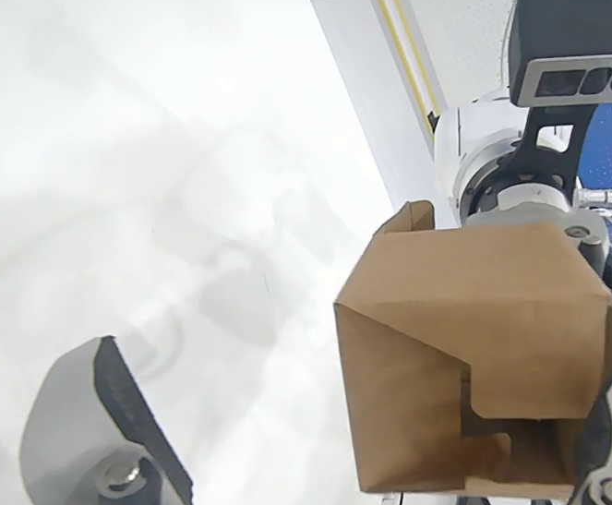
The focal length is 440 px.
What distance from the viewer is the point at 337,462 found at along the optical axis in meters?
0.432

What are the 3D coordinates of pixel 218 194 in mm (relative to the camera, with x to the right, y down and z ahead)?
(-72, -47, 402)

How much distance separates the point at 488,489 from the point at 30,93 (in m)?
0.324

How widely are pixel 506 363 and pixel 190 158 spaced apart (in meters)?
0.321

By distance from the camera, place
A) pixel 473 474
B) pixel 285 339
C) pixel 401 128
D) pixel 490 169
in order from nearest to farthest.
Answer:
pixel 473 474 < pixel 490 169 < pixel 285 339 < pixel 401 128

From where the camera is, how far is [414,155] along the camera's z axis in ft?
8.845

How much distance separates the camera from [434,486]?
0.480ft

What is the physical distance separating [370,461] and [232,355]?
22.4cm

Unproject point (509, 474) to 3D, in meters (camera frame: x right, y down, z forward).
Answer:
(0.072, 0.078, 0.138)

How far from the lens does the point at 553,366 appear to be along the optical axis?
118 millimetres

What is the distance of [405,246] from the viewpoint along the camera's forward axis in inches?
6.98

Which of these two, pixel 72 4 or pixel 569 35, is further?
pixel 72 4

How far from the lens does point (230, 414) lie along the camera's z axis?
1.118 ft

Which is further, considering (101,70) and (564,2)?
(101,70)

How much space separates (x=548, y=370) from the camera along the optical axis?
119 mm

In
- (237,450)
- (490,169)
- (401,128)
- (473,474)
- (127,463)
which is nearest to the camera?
(127,463)

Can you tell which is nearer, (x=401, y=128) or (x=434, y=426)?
(x=434, y=426)

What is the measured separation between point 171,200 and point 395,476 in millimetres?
272

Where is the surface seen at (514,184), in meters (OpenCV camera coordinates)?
(0.118, -0.040, 0.249)

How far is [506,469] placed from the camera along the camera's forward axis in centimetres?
13.9

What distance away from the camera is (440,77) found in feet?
9.426

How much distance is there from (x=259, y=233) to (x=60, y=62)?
0.185 m

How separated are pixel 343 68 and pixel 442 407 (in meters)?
2.209
